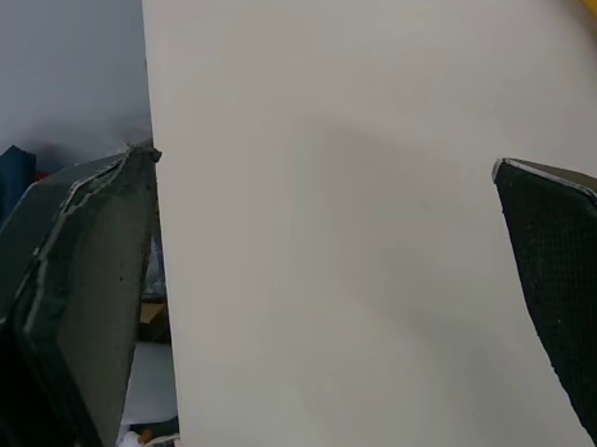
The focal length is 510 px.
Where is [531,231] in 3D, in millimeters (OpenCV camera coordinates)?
(40, 1, 87)

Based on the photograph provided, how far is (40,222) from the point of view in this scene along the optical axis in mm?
62

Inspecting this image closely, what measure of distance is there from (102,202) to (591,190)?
69 millimetres

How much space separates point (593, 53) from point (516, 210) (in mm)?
107

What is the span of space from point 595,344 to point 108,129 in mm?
942

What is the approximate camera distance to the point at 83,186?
0.068 metres

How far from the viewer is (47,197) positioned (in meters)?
0.066

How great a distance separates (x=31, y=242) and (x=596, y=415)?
0.253 feet

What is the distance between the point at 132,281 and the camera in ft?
0.263

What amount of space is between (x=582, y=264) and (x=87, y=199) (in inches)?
2.72

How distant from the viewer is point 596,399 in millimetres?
70

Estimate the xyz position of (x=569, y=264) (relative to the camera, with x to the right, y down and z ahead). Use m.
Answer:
(0.040, 0.006, 0.075)

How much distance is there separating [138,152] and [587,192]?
0.243 feet

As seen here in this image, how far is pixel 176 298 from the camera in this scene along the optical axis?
0.696 ft

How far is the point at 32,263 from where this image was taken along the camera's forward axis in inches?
2.23

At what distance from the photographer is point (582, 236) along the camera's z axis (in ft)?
0.234

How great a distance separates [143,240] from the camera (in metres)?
0.090

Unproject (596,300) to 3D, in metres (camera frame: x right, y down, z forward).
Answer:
(0.040, 0.010, 0.069)
